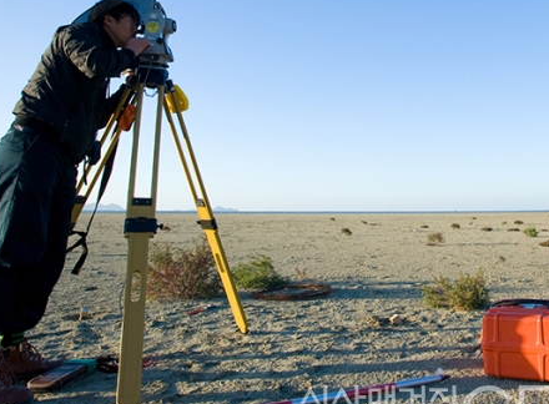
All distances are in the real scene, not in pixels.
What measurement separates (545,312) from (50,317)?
14.1 feet

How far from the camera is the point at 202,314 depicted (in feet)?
16.7

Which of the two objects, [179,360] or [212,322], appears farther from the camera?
[212,322]

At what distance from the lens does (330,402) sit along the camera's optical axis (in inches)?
107

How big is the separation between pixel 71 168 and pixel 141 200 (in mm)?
694

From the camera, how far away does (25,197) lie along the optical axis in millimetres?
2719

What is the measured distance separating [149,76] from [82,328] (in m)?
2.57

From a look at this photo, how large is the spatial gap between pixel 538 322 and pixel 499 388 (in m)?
0.42

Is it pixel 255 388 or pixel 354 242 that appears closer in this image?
pixel 255 388

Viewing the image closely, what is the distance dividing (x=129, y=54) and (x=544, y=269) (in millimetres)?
7364

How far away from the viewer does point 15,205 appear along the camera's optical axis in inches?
106

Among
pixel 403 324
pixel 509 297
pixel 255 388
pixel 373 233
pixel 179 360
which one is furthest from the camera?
pixel 373 233

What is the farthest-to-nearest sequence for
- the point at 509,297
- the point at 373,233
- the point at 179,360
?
the point at 373,233
the point at 509,297
the point at 179,360

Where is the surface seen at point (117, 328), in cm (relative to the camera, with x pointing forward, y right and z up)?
(459, -140, -113)

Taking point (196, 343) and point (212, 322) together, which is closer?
point (196, 343)

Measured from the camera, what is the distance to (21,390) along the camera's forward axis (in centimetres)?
275

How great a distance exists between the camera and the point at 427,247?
13.0 metres

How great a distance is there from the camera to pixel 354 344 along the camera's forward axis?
3896 mm

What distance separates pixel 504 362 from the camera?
301cm

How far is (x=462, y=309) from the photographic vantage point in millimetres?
5020

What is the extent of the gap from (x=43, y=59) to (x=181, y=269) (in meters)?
3.45

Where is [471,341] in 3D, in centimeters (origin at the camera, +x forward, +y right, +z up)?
(392, 146, -103)

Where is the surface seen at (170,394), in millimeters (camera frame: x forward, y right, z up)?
(2860, -576, -1061)
